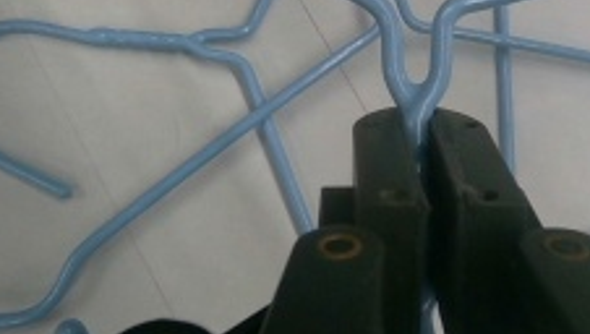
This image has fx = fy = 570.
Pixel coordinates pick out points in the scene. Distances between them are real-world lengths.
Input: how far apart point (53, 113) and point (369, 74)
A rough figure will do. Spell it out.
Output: eleven centimetres
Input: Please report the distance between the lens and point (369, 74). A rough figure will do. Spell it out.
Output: twenty-one centimetres
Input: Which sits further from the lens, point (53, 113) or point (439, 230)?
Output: point (53, 113)
